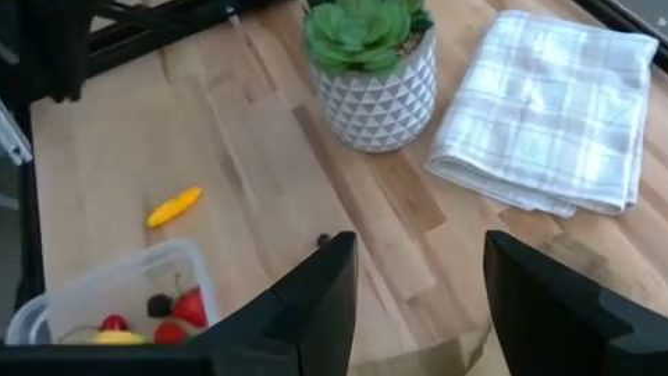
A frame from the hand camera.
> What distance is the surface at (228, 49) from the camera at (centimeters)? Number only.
65.7
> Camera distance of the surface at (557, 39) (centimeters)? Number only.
51.2
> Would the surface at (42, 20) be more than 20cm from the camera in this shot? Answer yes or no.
Yes
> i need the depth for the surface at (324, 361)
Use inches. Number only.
2.9
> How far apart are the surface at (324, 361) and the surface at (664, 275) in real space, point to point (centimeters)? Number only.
43.3
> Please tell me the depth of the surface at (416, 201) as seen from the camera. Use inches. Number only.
18.6
